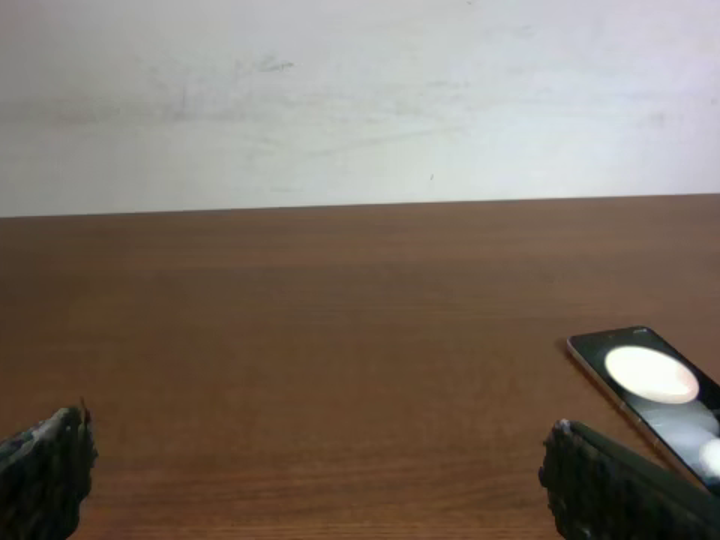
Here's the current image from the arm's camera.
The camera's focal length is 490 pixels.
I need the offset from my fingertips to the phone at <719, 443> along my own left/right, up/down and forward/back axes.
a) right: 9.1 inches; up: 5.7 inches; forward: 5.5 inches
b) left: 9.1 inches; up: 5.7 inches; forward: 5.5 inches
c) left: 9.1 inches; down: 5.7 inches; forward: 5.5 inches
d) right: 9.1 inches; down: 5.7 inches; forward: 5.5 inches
d) right: 9.1 inches; down: 5.7 inches; forward: 5.5 inches
